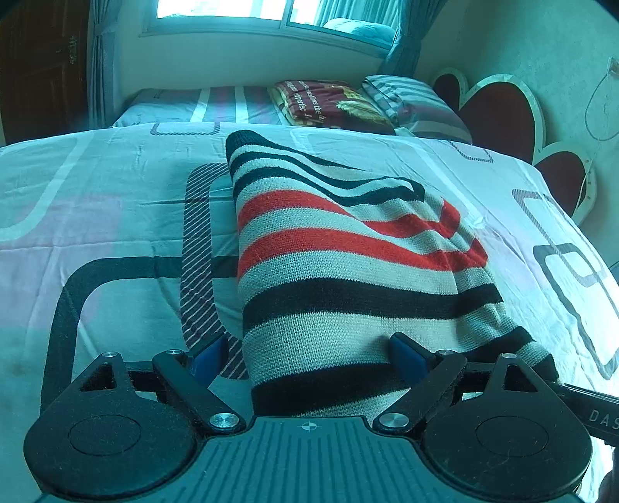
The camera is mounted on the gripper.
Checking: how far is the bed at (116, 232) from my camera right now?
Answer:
21.7 cm
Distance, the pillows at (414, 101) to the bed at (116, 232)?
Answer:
150.9 cm
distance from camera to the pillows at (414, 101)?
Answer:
123.8 cm
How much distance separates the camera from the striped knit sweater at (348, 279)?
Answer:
13.6 cm
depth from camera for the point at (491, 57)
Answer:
119.9 cm
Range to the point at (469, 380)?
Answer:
8.5 cm
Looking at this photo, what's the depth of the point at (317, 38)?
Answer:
138.4 cm
